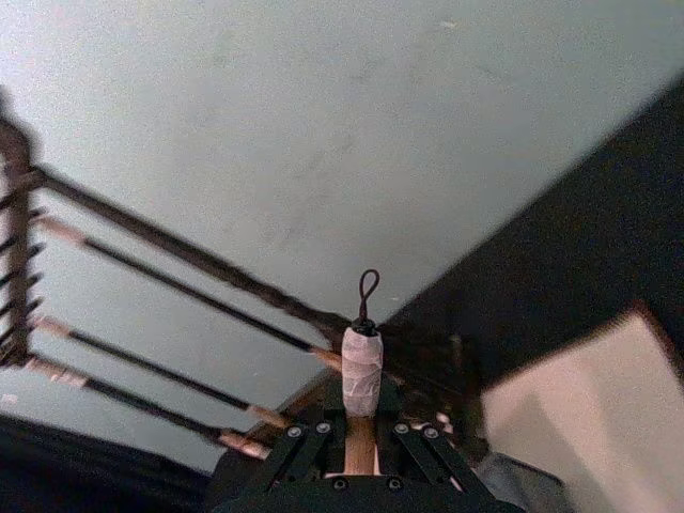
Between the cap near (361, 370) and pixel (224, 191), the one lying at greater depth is pixel (224, 191).
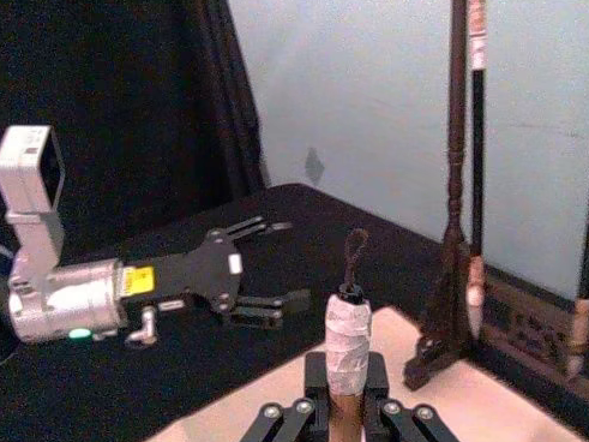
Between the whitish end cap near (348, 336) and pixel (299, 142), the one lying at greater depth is pixel (299, 142).
